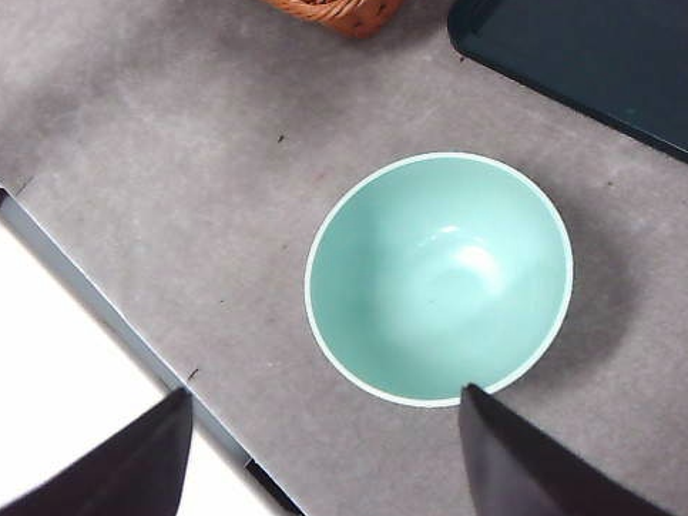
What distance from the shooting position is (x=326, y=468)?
0.33m

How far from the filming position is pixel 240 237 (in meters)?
0.40

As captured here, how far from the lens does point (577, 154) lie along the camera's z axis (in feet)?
1.13

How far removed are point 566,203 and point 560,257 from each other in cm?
7.2

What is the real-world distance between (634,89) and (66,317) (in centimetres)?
36.7

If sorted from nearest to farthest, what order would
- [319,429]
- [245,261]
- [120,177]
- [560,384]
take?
[560,384], [319,429], [245,261], [120,177]

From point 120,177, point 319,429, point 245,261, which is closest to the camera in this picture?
point 319,429

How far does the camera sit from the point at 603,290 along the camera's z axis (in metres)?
0.32

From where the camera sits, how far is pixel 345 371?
10.99 inches

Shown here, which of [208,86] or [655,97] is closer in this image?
[655,97]

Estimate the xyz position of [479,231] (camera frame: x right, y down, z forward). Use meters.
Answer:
(0.070, -0.014, 0.335)

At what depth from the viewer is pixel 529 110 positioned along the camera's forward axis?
1.193ft

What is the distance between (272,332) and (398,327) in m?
0.08

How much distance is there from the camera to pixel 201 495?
13.60 inches

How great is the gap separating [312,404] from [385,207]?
0.11 meters

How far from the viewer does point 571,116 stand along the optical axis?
0.35 metres

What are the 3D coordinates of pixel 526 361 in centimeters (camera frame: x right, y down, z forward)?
(7.3, 4.2, 26.2)

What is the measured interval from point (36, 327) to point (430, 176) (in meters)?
0.28

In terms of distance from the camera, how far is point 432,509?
0.30m

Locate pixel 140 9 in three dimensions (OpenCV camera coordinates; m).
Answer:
(-0.163, -0.200, 0.511)

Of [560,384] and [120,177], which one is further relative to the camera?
[120,177]

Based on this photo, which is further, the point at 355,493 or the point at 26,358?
the point at 26,358
